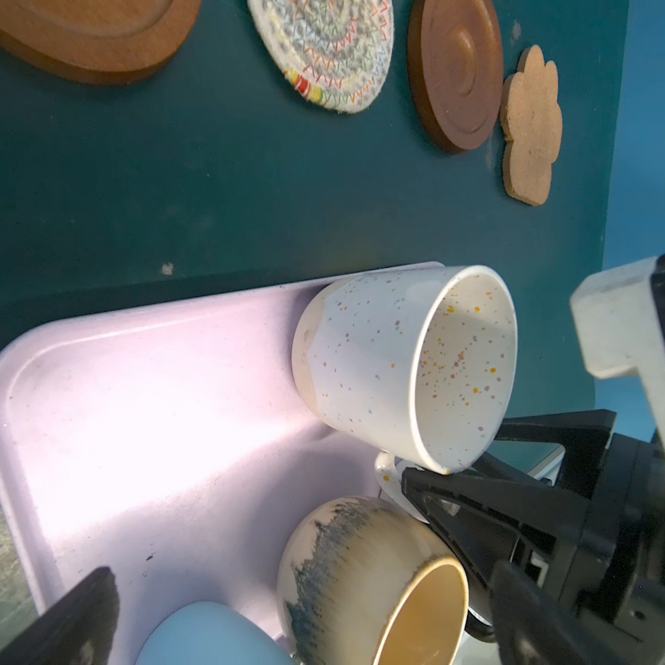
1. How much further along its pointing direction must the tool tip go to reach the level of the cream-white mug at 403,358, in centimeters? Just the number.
7.3
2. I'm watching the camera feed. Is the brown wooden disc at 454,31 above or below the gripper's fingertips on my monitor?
above
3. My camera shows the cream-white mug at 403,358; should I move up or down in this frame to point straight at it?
up
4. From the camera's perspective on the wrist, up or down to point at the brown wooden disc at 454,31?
up
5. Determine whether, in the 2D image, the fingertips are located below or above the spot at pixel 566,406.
below
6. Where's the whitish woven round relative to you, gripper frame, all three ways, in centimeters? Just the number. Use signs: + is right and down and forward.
[1.8, -14.5, 19.4]
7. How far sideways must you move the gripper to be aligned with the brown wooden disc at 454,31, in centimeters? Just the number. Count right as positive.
11.1
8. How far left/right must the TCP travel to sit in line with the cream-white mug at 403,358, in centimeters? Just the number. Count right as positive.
4.2
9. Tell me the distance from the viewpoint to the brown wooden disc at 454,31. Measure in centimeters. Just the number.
26.1
